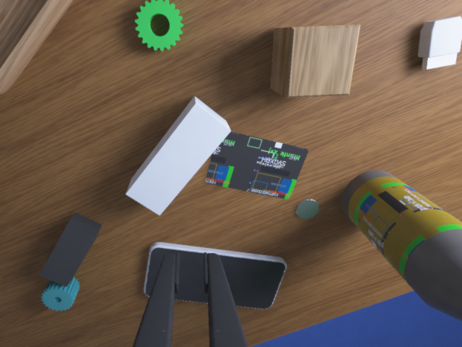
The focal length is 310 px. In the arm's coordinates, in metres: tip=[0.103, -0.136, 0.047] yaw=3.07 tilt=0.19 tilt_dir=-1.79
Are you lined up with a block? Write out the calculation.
Block: at (177, 156)
Going straight down, the gripper lands at: (188, 160)
Error right in the picture ≈ -0.008 m
Error up in the picture ≈ 0.003 m
Picture right, in the arm's axes = (cos(yaw), sin(yaw)) = (cos(3.07), sin(3.07)) = (-0.997, 0.072)
Picture up, in the arm's axes = (-sin(yaw), cos(yaw)) = (-0.072, -0.997)
Move = error right · picture right + error up · picture up = -0.008 · (-0.997, 0.072) + 0.003 · (-0.072, -0.997) = (0.008, -0.004) m
Target = tip + move = (0.103, -0.136) + (0.008, -0.004) = (0.111, -0.140) m
Distance to move = √(0.008² + (-0.004)²) = 0.009 m
Lined up (within 0.02 m)? 0.009 < 0.02, so yes
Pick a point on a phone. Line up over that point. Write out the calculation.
Phone: at (240, 268)
Going straight down, the gripper lands at: (188, 160)
Error right in the picture ≈ 0.056 m
Error up in the picture ≈ -0.133 m
Picture right, in the arm's axes = (cos(yaw), sin(yaw)) = (cos(3.07), sin(3.07)) = (-0.997, 0.072)
Picture up, in the arm's axes = (-sin(yaw), cos(yaw)) = (-0.072, -0.997)
Move = error right · picture right + error up · picture up = 0.056 · (-0.997, 0.072) + (-0.133) · (-0.072, -0.997) = (-0.046, 0.137) m
Target = tip + move = (0.103, -0.136) + (-0.046, 0.137) = (0.057, 0.001) m
Distance to move = √((-0.046)² + 0.137²) = 0.145 m
Already lined up (within 0.02 m)? 0.145 ≥ 0.02, so no
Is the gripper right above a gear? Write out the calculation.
Gear: at (147, 18)
Going straight down, the gripper lands at: (188, 160)
Error right in the picture ≈ -0.030 m
Error up in the picture ≈ 0.104 m
Picture right, in the arm's axes = (cos(yaw), sin(yaw)) = (cos(3.07), sin(3.07)) = (-0.997, 0.072)
Picture up, in the arm's axes = (-sin(yaw), cos(yaw)) = (-0.072, -0.997)
Move = error right · picture right + error up · picture up = -0.030 · (-0.997, 0.072) + 0.104 · (-0.072, -0.997) = (0.022, -0.106) m
Target = tip + move = (0.103, -0.136) + (0.022, -0.106) = (0.125, -0.242) m
Distance to move = √(0.022² + (-0.106)²) = 0.108 m
Lined up (within 0.02 m)? 0.108 ≥ 0.02, so no
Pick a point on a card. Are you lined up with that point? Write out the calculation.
Card: at (256, 165)
Going straight down, the gripper lands at: (188, 160)
Error right in the picture ≈ 0.064 m
Error up in the picture ≈ -0.017 m
Picture right, in the arm's axes = (cos(yaw), sin(yaw)) = (cos(3.07), sin(3.07)) = (-0.997, 0.072)
Picture up, in the arm's axes = (-sin(yaw), cos(yaw)) = (-0.072, -0.997)
Move = error right · picture right + error up · picture up = 0.064 · (-0.997, 0.072) + (-0.017) · (-0.072, -0.997) = (-0.063, 0.022) m
Target = tip + move = (0.103, -0.136) + (-0.063, 0.022) = (0.040, -0.114) m
Distance to move = √((-0.063)² + 0.022²) = 0.067 m
Lined up (within 0.02 m)? 0.067 ≥ 0.02, so no
